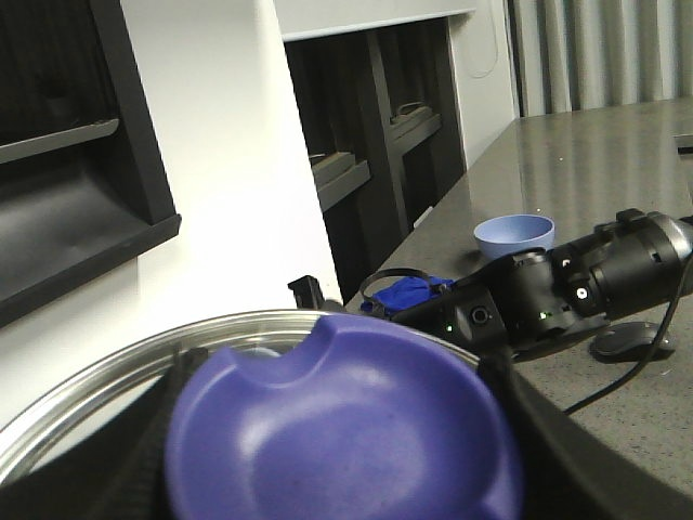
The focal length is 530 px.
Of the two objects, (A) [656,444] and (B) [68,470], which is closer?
(B) [68,470]

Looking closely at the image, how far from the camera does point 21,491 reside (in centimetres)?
6.6

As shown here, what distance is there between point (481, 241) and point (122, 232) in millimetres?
678

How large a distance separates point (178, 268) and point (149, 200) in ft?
0.462

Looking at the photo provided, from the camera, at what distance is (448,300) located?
0.349 m

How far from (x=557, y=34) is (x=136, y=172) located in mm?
2297

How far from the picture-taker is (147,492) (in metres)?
0.074

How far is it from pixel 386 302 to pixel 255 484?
86.0 centimetres

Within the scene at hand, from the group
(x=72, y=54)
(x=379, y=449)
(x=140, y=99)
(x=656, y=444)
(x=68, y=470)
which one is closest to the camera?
(x=68, y=470)

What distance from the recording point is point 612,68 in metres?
2.344

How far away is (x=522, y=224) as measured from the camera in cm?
106.0

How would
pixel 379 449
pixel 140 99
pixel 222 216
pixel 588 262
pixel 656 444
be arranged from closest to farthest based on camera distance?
1. pixel 379 449
2. pixel 588 262
3. pixel 140 99
4. pixel 656 444
5. pixel 222 216

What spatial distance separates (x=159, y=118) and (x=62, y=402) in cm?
51.0

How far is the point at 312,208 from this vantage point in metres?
0.924

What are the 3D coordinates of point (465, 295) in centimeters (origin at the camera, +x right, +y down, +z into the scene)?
(7.6, 3.7, 34.4)

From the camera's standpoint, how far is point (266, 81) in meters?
0.806

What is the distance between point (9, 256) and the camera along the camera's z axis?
0.431 m

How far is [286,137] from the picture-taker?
0.854 metres

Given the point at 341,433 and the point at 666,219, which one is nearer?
the point at 341,433

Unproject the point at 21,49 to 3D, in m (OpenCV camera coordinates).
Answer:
(-0.280, -0.162, 0.462)

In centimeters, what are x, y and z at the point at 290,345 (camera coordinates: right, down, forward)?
(-2.1, 3.9, 19.6)

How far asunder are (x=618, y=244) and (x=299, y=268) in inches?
23.84

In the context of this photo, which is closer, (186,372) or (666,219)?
(186,372)
